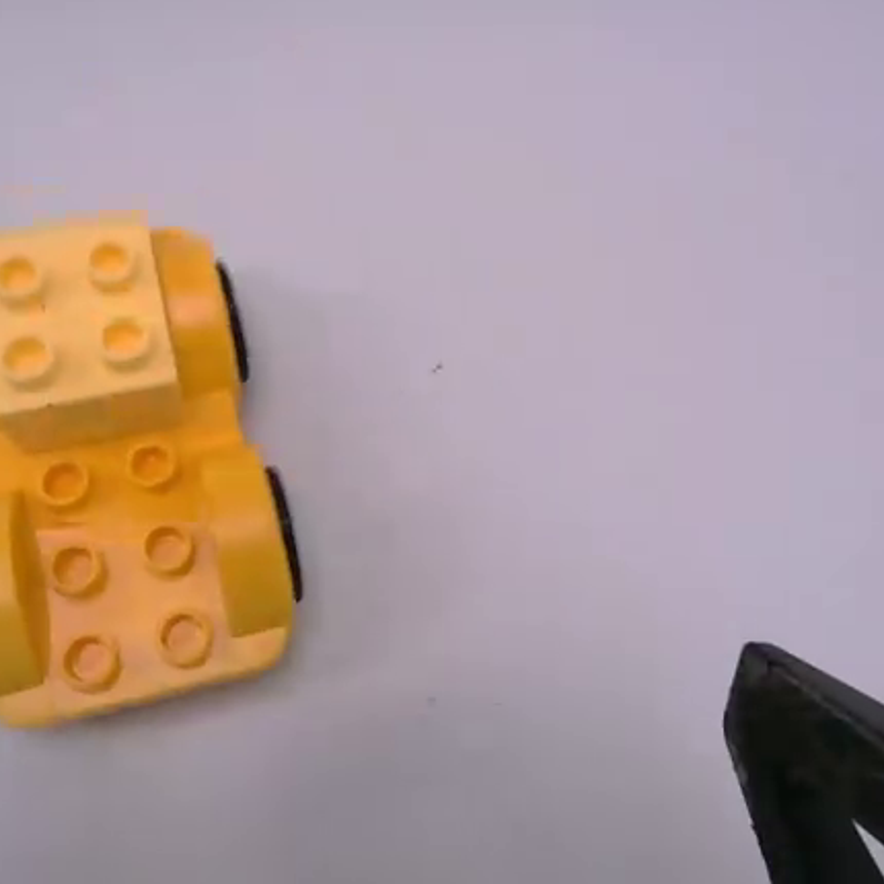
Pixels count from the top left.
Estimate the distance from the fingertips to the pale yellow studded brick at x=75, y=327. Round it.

Roughly 8 cm.

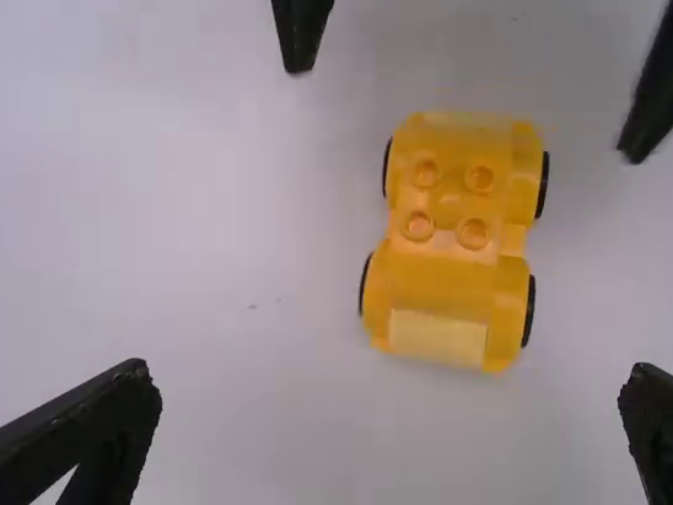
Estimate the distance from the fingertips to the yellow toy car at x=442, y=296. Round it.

Roughly 6 cm.

